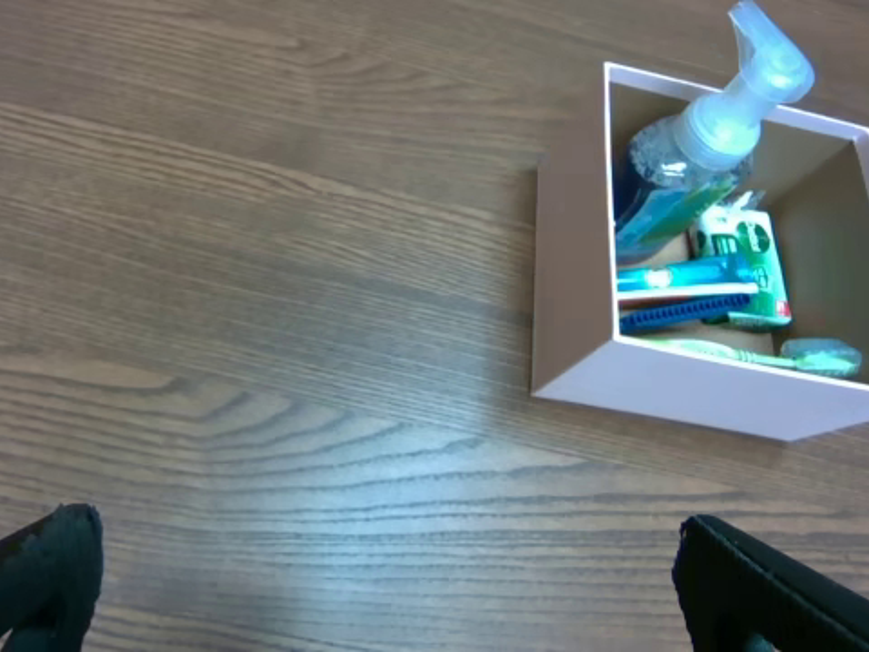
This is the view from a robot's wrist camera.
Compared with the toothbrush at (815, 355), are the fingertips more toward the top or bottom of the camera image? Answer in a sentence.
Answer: The fingertips are nearer the bottom of the camera image than the toothbrush at (815, 355).
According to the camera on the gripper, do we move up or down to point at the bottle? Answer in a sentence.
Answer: To face the bottle head-on, the arm should shift in its camera frame up.
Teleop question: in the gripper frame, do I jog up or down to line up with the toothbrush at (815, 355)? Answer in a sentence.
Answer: In the gripper frame, the vertical direction toward the toothbrush at (815, 355) is down.
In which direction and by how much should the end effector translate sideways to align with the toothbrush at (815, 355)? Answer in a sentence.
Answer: The sideways correction needed to align the end effector with the toothbrush at (815, 355) is 261 millimetres right.
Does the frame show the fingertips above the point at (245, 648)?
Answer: Yes.
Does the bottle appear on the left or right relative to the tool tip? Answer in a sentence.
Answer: For alignment with the bottle, the direction of travel is right.
